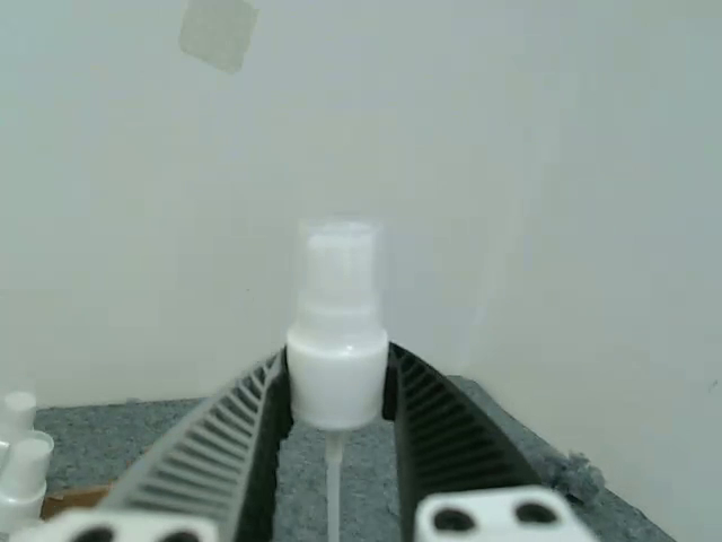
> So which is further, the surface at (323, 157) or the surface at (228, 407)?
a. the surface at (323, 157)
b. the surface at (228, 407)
a.
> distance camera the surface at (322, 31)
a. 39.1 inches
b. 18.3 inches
b.
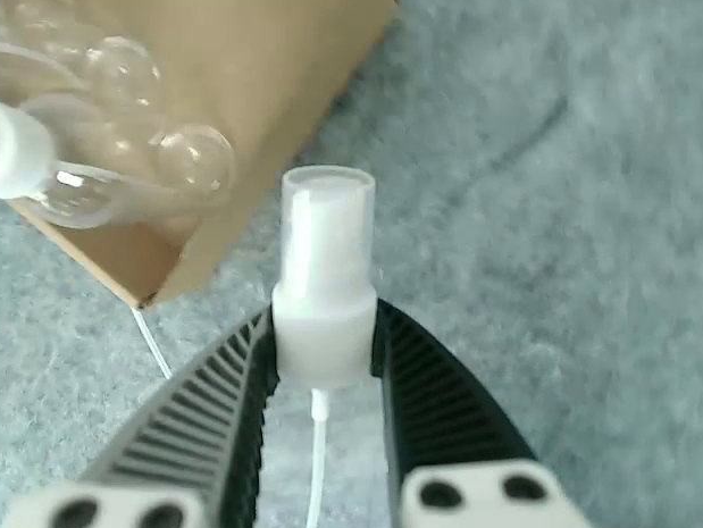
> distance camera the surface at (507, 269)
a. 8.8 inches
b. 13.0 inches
a.
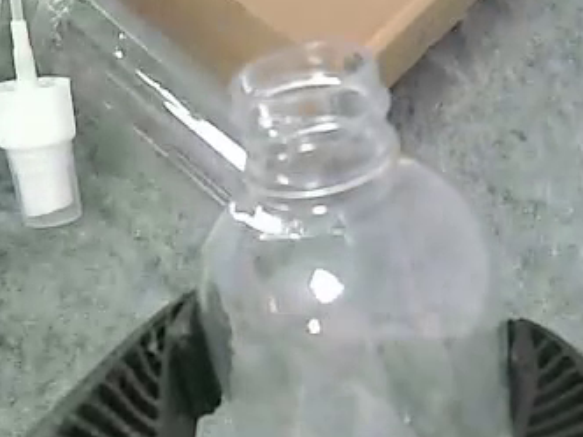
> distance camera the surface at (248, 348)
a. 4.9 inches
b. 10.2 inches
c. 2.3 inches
a.
